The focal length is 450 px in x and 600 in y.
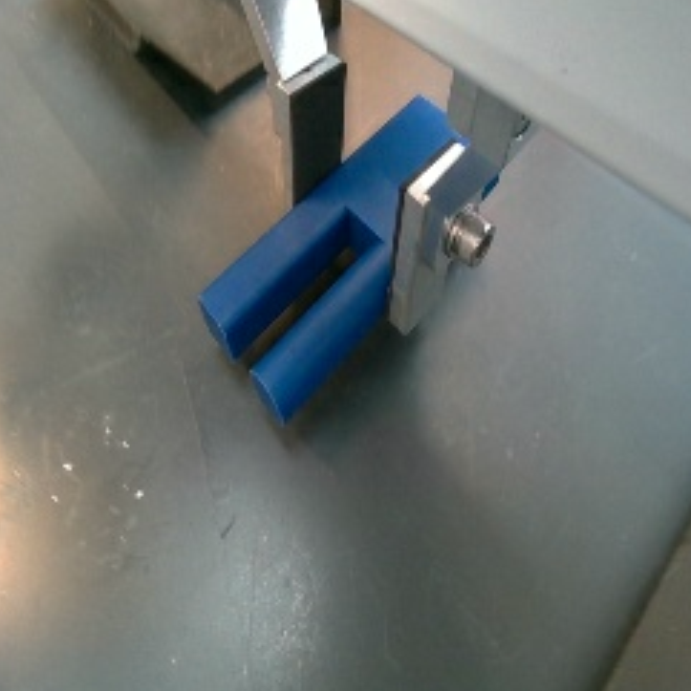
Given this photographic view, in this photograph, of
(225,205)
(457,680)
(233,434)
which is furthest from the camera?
(225,205)

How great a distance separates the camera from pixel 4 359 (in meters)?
0.146

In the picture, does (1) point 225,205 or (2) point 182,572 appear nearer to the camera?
(2) point 182,572

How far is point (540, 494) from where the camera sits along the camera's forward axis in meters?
0.135

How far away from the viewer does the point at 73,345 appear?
14.9 cm

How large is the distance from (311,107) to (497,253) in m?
0.082

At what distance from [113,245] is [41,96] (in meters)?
0.084

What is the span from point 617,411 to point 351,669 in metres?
0.103

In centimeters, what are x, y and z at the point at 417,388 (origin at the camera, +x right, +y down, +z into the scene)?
(2.3, 1.0, 14.7)

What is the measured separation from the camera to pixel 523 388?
0.488 ft

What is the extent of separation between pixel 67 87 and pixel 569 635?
10.00 inches

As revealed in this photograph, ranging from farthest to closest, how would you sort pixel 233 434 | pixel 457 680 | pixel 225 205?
pixel 225 205
pixel 233 434
pixel 457 680

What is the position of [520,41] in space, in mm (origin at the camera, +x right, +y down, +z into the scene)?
(24, -32, 62)

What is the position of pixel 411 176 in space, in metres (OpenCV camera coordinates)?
(0.016, -0.031, 0.110)

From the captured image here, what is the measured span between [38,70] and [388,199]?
184 mm

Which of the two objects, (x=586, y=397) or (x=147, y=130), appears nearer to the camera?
(x=586, y=397)

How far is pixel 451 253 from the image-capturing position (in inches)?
4.56

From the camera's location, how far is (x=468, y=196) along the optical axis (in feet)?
0.372

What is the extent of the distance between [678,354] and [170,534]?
170mm

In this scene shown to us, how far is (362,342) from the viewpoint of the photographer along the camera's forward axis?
15.4 cm

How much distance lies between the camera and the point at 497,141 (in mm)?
97

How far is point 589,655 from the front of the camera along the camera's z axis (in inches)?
4.66

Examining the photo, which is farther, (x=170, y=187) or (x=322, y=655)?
(x=170, y=187)
